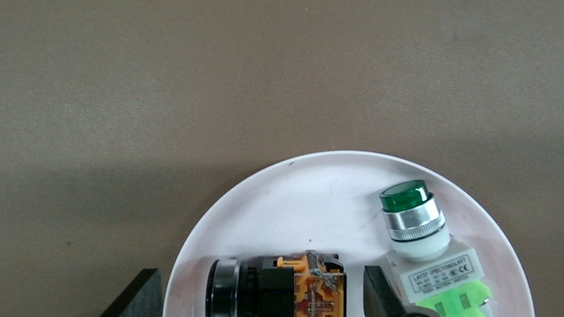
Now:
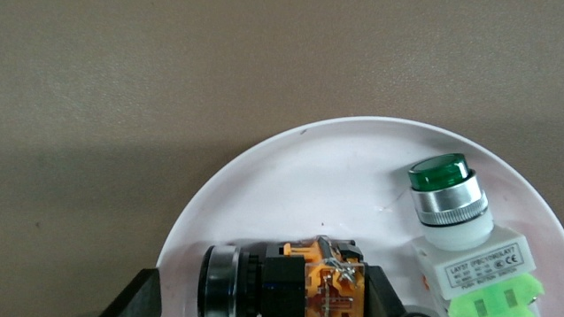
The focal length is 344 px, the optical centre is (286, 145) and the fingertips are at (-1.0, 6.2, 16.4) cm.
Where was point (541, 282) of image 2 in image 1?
[489, 287]
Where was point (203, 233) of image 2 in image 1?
[209, 249]
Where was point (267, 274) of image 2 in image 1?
[262, 283]
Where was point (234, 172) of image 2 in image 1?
[234, 197]
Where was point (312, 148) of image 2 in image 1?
[299, 176]
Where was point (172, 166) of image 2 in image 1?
[182, 192]
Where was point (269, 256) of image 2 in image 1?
[265, 268]
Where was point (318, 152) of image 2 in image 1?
[305, 180]
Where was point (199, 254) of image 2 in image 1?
[206, 267]
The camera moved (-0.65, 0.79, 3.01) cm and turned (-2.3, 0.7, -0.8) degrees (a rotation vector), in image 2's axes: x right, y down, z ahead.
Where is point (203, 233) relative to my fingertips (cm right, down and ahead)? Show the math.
In image 1: (209, 249)
Lens distortion: small
With the camera's turn undone = (209, 249) rotated by (2.3, -0.7, 0.8) degrees = (204, 233)
Disparity in x = 204 − 203 = 1 px, too small to triangulate
Depth by eye ≈ 15.4 cm
Right of the camera = (x − centre x) × depth ÷ focal length = (203 − 286) × 15.4 ÷ 344 = -3.7 cm
Down from the camera = (y − centre y) × depth ÷ focal length = (233 − 145) × 15.4 ÷ 344 = 3.9 cm
Offset = (right, down, depth) − fingertips = (-3.7, 3.9, 15.4) − (-1.0, 6.2, 16.4) = (-2.7, -2.3, -1.0) cm
Is that point where the fingertips would close? no
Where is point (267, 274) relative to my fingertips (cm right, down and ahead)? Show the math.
In image 1: (262, 283)
Lens distortion: small, but the point shifts too little to triangulate reliably
Depth by eye ≈ 13.5 cm
Right of the camera = (x − centre x) × depth ÷ focal length = (267 − 286) × 13.5 ÷ 344 = -0.7 cm
Down from the camera = (y − centre y) × depth ÷ focal length = (274 − 145) × 13.5 ÷ 344 = 5.1 cm
Offset = (right, down, depth) − fingertips = (-0.7, 5.1, 13.5) − (-1.0, 6.2, 16.4) = (0.3, -1.1, -2.9) cm
Is that point where the fingertips would close? maybe
